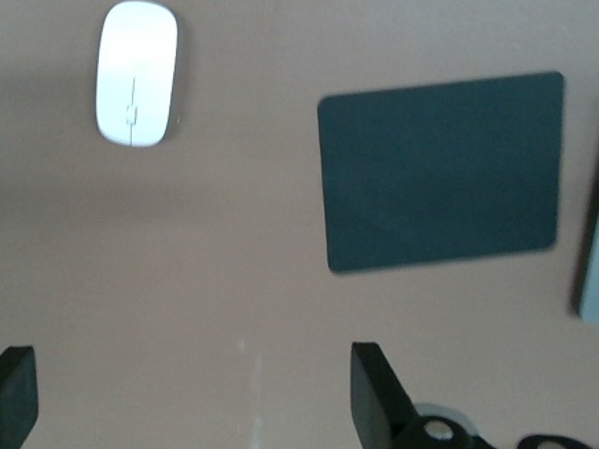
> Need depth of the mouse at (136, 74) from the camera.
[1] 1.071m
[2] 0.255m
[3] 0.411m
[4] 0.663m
[3]
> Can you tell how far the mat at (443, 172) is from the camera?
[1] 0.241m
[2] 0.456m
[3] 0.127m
[2]
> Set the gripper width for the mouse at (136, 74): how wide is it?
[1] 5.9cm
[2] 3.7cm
[1]
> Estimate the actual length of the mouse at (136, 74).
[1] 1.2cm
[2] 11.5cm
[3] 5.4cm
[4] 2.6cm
[2]
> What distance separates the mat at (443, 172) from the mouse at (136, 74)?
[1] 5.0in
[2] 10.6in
[2]
